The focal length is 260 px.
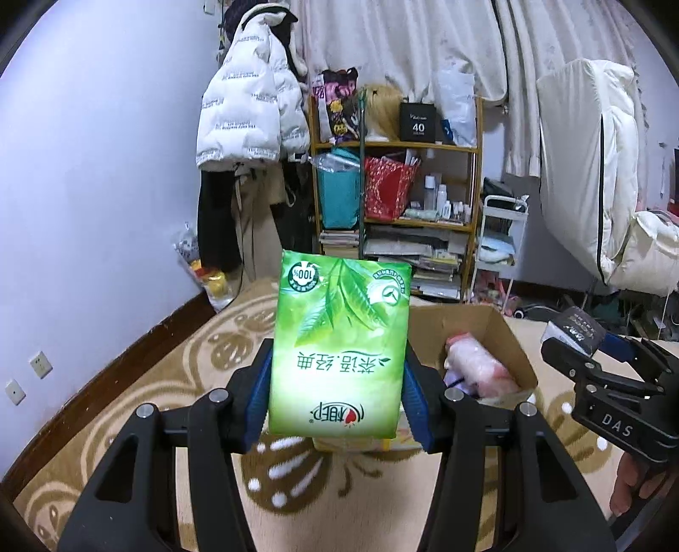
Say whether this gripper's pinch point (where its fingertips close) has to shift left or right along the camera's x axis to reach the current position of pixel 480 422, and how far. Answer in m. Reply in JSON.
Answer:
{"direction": "right", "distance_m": 0.042}

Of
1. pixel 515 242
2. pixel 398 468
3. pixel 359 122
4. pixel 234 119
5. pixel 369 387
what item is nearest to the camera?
pixel 369 387

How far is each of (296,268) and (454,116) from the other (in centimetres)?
103.7

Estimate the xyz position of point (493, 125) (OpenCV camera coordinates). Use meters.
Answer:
(0.746, -0.718, 0.916)

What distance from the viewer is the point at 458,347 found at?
30.4 cm

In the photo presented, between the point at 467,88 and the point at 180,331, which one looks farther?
the point at 180,331

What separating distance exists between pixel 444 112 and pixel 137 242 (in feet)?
4.45

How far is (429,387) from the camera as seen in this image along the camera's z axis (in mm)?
78

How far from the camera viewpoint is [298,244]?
1.24 meters

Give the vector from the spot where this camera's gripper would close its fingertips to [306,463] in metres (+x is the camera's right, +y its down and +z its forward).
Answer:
(-0.034, 0.180, 0.115)

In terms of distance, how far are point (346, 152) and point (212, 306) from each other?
102.5 centimetres

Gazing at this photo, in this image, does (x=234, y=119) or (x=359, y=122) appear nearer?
(x=234, y=119)

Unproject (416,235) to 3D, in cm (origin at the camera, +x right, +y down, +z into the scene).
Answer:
(35.5, -18.4, 110.3)

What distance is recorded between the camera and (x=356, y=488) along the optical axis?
0.22 meters

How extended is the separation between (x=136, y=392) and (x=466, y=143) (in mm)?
1206

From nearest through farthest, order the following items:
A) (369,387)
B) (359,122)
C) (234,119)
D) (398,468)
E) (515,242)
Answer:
(369,387)
(398,468)
(234,119)
(359,122)
(515,242)

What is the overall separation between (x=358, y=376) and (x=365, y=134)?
1.09 metres

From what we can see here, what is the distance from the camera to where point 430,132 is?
85.4cm

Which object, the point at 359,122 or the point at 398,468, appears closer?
the point at 398,468

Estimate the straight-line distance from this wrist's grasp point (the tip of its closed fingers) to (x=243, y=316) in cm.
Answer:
44.5

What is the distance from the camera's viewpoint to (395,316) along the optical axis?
3.64 inches

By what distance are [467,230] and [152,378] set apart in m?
1.11

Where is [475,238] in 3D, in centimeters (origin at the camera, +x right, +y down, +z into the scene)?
(56.6, -15.7, 95.3)

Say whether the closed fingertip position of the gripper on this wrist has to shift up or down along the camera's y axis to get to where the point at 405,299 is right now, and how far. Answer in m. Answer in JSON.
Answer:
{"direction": "up", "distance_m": 0.027}

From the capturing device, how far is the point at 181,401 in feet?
1.06

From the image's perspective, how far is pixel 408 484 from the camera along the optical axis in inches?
8.43

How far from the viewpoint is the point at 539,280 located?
3.764 ft
